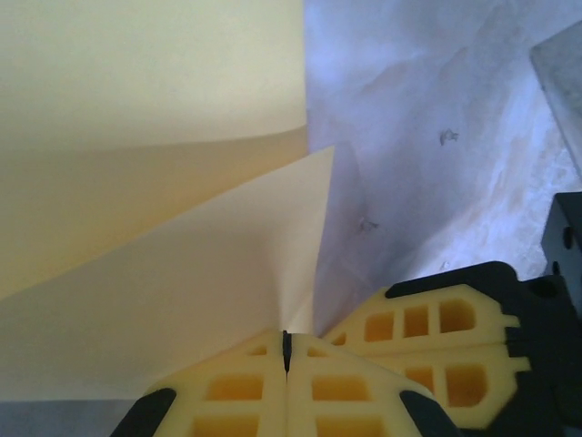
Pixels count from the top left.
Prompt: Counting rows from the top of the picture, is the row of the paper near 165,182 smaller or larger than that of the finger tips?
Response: smaller

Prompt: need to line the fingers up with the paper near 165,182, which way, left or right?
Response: left

